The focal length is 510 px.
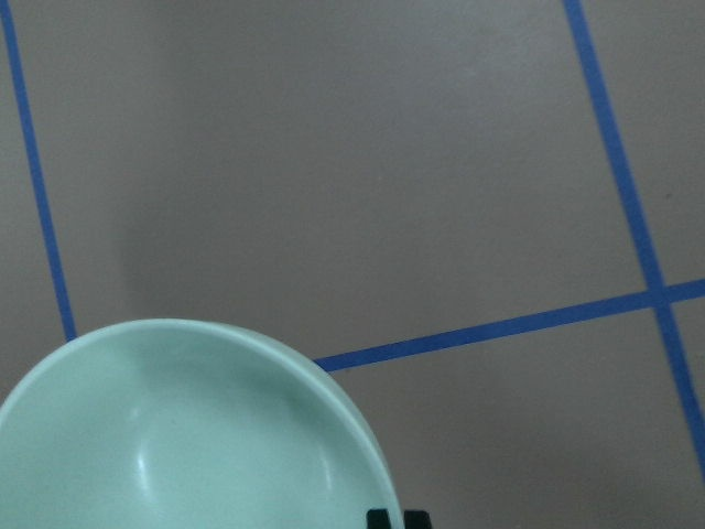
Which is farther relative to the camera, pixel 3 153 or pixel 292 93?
pixel 3 153

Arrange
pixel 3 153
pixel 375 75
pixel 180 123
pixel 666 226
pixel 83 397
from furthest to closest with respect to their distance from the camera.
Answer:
pixel 3 153 > pixel 180 123 > pixel 375 75 > pixel 666 226 > pixel 83 397

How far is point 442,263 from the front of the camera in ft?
1.060

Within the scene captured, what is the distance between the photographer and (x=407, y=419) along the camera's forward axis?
327 millimetres

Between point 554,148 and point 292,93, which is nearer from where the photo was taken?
point 554,148

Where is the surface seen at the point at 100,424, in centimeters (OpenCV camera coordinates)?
(-9.6, 6.2, 19.3)

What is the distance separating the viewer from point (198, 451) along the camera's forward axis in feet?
0.651

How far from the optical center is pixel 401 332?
328mm

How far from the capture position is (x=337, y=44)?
1.108 feet

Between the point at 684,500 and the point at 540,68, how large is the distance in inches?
10.62

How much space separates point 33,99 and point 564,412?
1.429ft

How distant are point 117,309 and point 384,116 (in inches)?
9.29

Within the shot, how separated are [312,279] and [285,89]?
130 mm

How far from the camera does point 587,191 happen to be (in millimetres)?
306

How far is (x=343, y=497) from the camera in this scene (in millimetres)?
189

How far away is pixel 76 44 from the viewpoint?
0.377 metres

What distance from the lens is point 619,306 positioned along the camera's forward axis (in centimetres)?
30.1

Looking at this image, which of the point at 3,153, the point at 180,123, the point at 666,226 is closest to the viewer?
the point at 666,226

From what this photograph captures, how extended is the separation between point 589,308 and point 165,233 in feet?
0.939

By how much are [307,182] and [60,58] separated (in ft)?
0.711

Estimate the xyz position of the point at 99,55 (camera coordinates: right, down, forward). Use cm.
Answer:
(-18.6, -15.2, 37.3)

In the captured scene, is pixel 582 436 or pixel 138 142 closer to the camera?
pixel 582 436

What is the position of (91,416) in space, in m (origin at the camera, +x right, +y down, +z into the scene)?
(-0.098, 0.058, 0.191)
